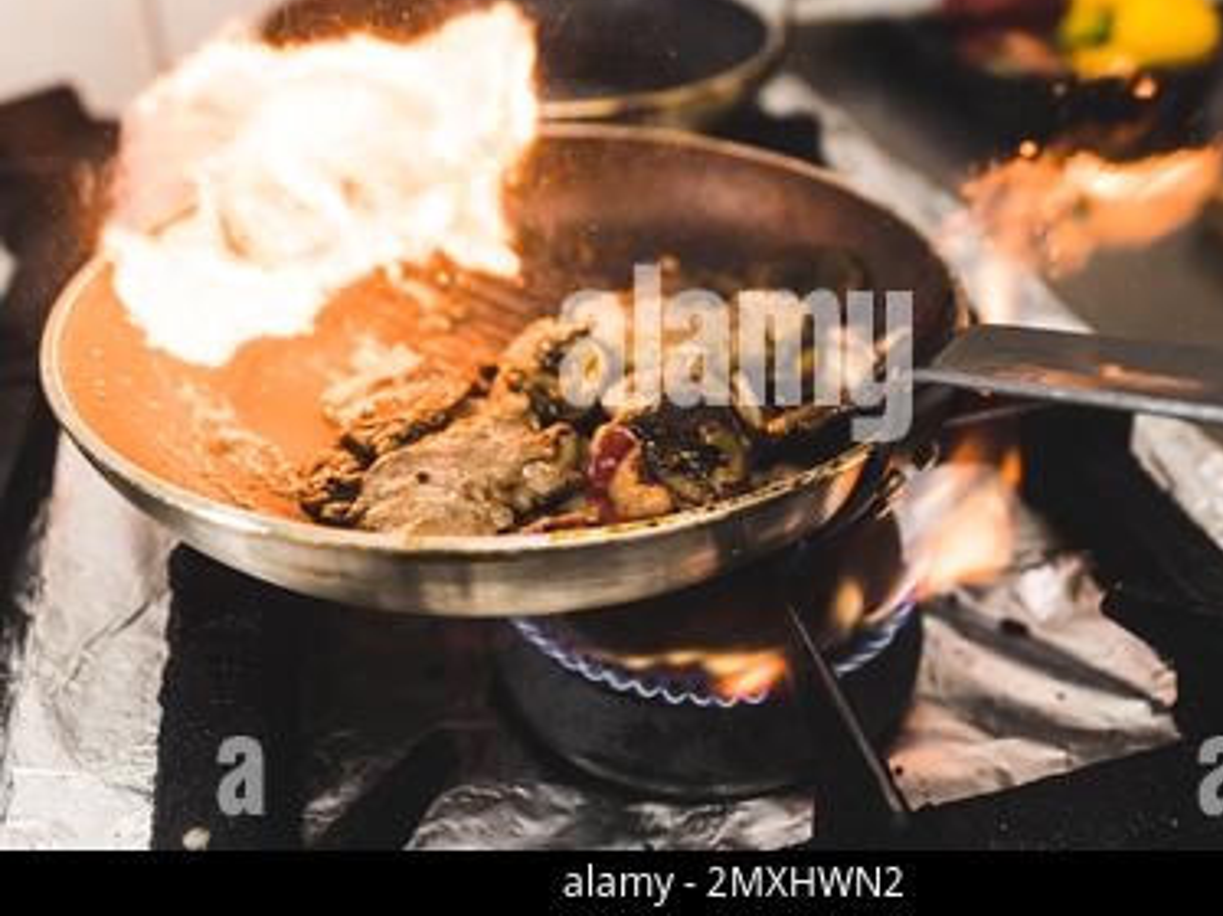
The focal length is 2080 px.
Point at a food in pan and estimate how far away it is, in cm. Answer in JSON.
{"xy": [567, 436], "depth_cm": 70.6}
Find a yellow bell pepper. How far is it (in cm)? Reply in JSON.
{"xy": [1136, 17], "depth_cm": 101.7}
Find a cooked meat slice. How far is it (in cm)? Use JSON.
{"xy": [469, 479], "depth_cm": 67.6}
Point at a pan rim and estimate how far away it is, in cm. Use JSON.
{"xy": [459, 544], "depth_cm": 59.5}
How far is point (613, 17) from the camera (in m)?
0.96
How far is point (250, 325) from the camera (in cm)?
75.1
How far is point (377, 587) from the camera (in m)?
0.61
